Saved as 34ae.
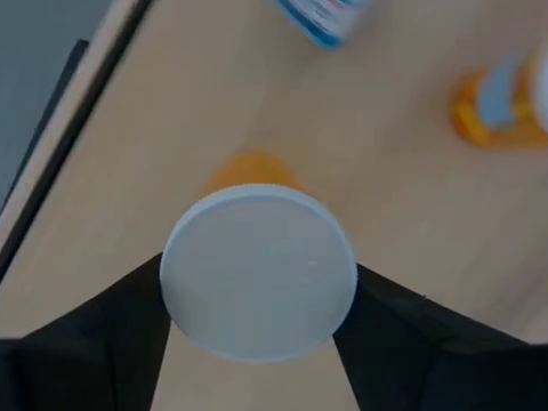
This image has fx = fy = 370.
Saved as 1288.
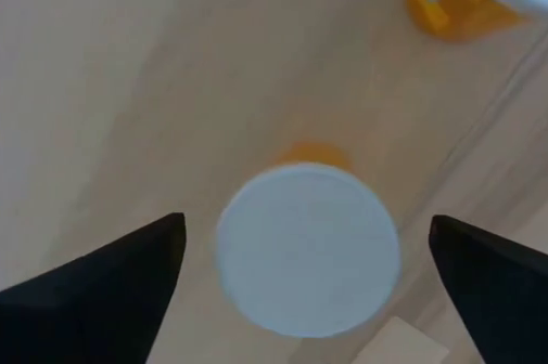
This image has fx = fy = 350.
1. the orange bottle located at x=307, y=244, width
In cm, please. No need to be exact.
4 cm
